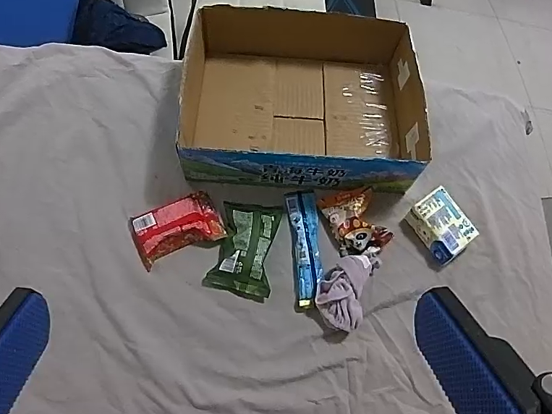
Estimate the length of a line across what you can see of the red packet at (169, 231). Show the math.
Real size ≈ 11.9 cm
Opposite edges: (135, 246), (217, 212)
Size in pixels = √((217 - 135)² + (246 - 212)²) = 89 px
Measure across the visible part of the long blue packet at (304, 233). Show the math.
Real size ≈ 15.9 cm
Opposite edges: (300, 191), (311, 307)
Size in pixels = √((311 - 300)² + (307 - 191)²) = 117 px
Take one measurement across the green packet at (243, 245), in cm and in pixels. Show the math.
Real size ≈ 12.4 cm
Opposite edges: (235, 294), (250, 204)
Size in pixels = √((250 - 235)² + (294 - 204)²) = 91 px
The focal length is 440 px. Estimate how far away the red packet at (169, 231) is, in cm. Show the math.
Depth = focal length × real size / size in pixels = 440 × 11.9 / 89 = 58.8 cm
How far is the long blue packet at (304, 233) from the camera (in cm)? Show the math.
Depth = focal length × real size / size in pixels = 440 × 15.9 / 117 = 59.8 cm
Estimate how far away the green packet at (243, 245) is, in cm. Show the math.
Depth = focal length × real size / size in pixels = 440 × 12.4 / 91 = 60.0 cm
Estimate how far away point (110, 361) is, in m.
0.496
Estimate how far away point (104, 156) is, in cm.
64.4
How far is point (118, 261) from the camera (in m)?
0.566
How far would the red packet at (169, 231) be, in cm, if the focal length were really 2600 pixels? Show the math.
Depth = focal length × real size / size in pixels = 2600 × 11.9 / 89 = 347.6 cm
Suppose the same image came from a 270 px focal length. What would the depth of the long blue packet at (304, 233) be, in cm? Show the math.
Depth = focal length × real size / size in pixels = 270 × 15.9 / 117 = 36.7 cm
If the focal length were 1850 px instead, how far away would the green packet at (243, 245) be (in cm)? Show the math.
Depth = focal length × real size / size in pixels = 1850 × 12.4 / 91 = 252.1 cm
